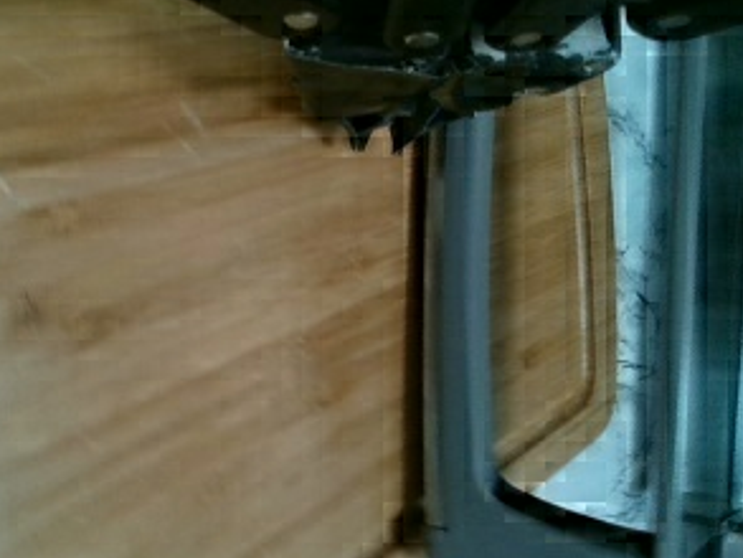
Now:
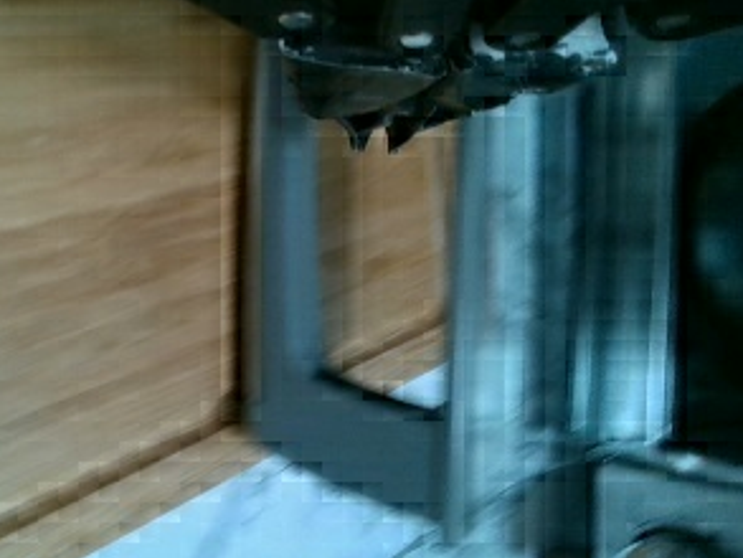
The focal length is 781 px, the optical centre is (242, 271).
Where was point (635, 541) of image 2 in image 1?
out of view
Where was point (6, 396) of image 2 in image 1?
[207, 547]
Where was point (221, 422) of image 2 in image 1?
[392, 544]
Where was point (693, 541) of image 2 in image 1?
out of view
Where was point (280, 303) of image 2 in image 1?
[461, 422]
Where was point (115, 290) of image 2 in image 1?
[300, 419]
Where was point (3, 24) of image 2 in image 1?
[205, 155]
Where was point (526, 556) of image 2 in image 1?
out of view
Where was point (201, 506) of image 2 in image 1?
out of view
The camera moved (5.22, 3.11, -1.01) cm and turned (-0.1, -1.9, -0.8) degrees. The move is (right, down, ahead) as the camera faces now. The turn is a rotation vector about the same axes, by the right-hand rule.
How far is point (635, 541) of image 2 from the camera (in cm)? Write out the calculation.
In image 1: out of view, so can't triangulate
Depth by eye: about 30.7 cm
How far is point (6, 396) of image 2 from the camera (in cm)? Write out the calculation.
In image 1: (207, 547)
Lens distortion: small
With the camera's turn undone = (207, 547) rotated by (0.1, 1.9, 0.8) degrees = (229, 545)
Parallax in x = 229 - 6 = 223 px
Pixels from centre = 229 - 242 = -13 px
Depth = (focal length * move right - pixels from centre * move ahead) / parallax = (781 * 5.22 - (-13) * (-1.01)) / 223 = (4076.82 - 13.13) / 223 = 4063.69 / 223 = 18.2 cm
